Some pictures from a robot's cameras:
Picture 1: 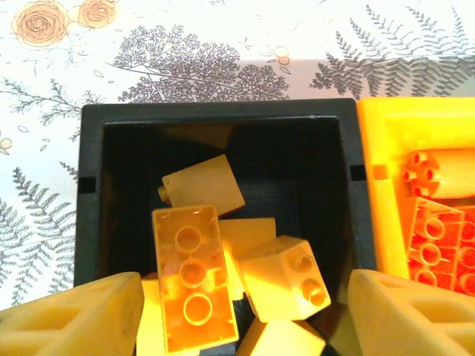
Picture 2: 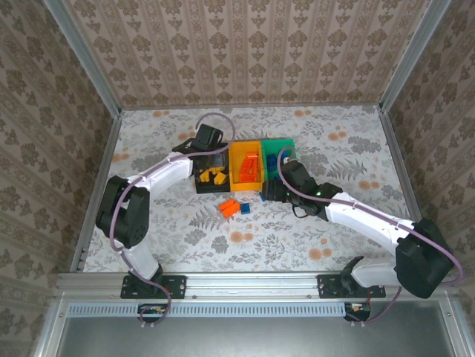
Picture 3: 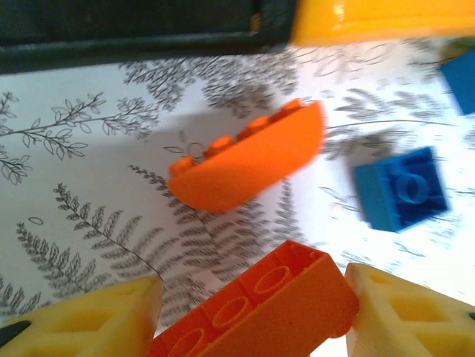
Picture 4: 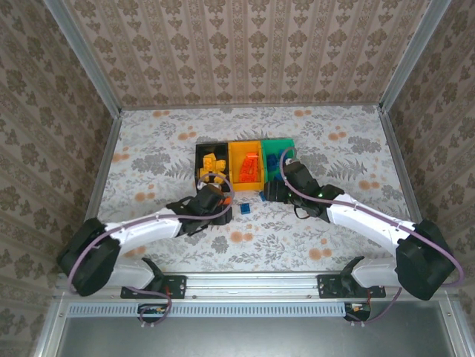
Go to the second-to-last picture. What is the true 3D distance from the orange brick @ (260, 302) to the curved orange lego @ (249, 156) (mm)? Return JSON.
{"value_mm": 46}
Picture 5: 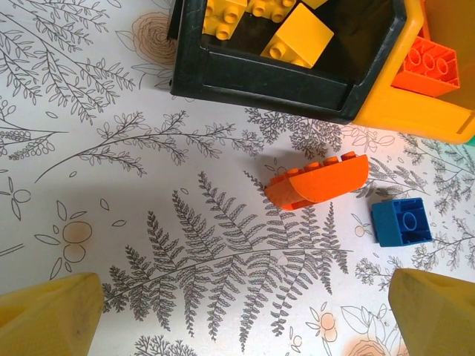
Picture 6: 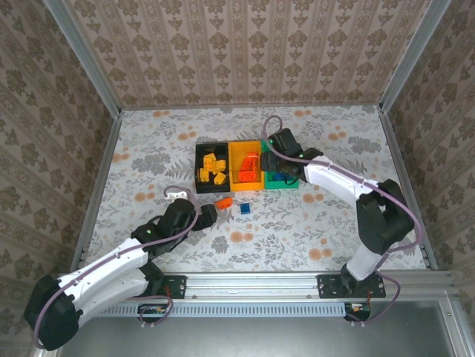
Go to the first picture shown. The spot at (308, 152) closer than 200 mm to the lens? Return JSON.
{"value": true}
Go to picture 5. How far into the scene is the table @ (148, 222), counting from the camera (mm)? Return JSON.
{"value_mm": 156}
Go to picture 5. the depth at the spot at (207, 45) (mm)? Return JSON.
{"value_mm": 142}
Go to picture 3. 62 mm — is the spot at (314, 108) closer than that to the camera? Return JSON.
{"value": false}
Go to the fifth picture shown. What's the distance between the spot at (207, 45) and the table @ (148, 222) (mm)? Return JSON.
{"value_mm": 97}
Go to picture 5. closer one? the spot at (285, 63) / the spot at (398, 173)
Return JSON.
{"value": "spot at (285, 63)"}
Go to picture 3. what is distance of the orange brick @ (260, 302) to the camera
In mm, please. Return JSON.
{"value_mm": 82}
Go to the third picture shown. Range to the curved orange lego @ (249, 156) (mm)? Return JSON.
{"value_mm": 100}
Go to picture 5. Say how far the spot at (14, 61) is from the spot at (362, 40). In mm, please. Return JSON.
{"value_mm": 196}
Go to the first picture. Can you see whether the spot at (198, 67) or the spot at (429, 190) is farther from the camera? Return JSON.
{"value": "spot at (198, 67)"}
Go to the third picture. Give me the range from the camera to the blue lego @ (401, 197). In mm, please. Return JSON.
{"value_mm": 126}
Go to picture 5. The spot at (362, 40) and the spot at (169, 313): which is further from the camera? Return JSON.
{"value": "spot at (362, 40)"}
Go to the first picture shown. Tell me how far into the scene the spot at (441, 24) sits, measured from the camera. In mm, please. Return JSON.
{"value_mm": 235}
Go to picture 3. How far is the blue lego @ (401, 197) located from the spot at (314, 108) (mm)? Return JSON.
{"value_mm": 58}
